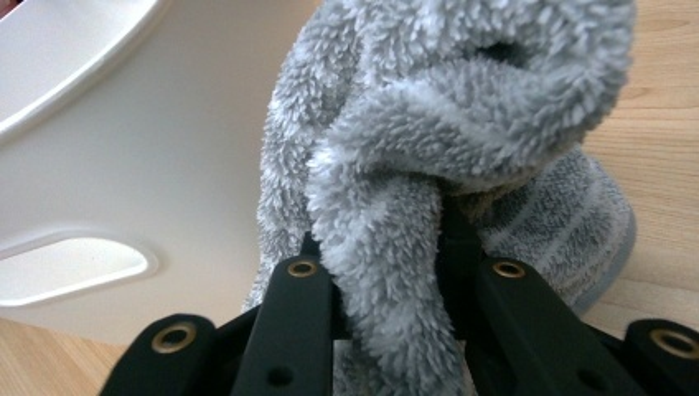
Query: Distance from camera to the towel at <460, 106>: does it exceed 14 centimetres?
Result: No
